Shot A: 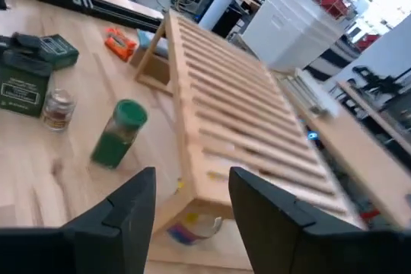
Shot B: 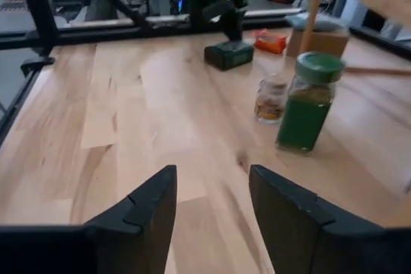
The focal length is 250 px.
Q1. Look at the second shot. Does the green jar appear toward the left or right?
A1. right

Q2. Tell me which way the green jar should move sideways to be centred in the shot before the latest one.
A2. right

